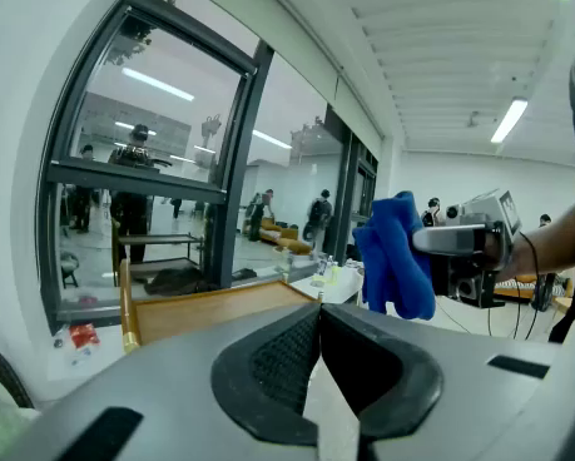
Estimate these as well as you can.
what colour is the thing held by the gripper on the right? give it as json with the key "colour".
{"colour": "blue"}
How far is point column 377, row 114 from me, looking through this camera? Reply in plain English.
Roughly 2246mm from the viewpoint.
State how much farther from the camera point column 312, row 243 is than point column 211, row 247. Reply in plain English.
By about 936mm.
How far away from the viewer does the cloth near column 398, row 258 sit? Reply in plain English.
Close to 159mm.
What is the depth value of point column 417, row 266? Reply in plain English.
Roughly 160mm.
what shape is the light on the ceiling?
it's a long, thin, straight strip.
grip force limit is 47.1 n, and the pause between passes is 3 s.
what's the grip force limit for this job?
the grip force limit is 47.1 n.
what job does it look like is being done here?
cleaning a window
